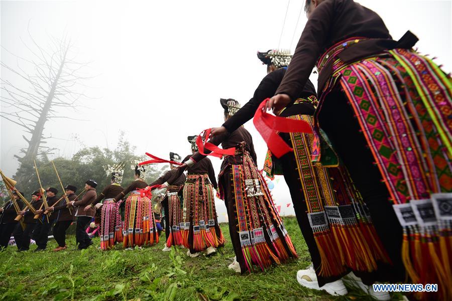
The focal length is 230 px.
[request] need width of the white sneaker @ (313,283)
Give it in inches. Format: JSON
[reply] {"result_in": 3.6}
[request] The colorful striped skirt @ (255,219): how long in inches? Format: JSON
[reply] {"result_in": 32.2}
[request] How far from the embroidered skirt @ (334,211) is the black trousers @ (364,181) in inches? Format: JSON
[reply] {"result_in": 10.3}
[request] The colorful striped skirt @ (255,219) from the white sneaker @ (313,283), distance in inches? Format: JSON
[reply] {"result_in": 22.0}
[request] Which is at a greater distance from the camera, the embroidered skirt @ (334,211) or the colorful striped skirt @ (255,219)? Format: JSON
[reply] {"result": "colorful striped skirt"}
[request] What would a ruler say the embroidered skirt @ (334,211) is, lengthwise in inches? Format: JSON
[reply] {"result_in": 30.1}
